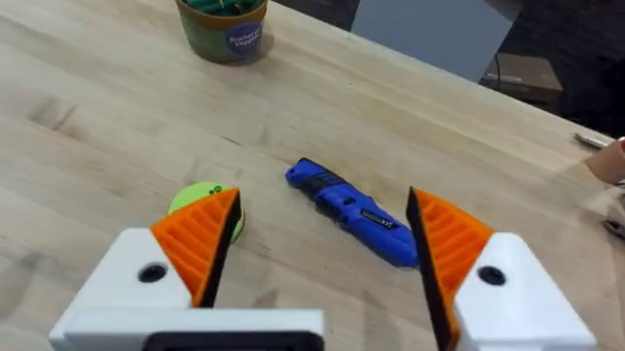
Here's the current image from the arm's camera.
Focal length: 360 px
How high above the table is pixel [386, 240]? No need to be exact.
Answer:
about 4 cm
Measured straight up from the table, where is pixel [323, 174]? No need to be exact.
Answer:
about 4 cm
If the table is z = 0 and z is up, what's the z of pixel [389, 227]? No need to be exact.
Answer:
about 4 cm
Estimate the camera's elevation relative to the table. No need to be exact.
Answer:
about 45 cm
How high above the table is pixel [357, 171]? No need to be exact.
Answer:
about 0 cm
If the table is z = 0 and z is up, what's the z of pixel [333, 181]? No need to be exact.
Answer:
about 4 cm
